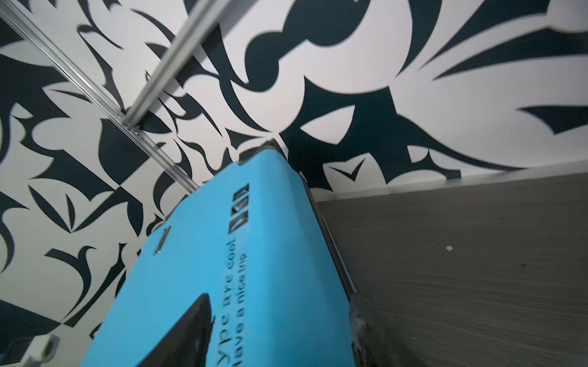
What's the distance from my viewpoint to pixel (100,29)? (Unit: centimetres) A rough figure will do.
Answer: 45
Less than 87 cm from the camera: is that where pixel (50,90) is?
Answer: Yep.
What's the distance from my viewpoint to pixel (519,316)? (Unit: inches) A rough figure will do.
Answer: 8
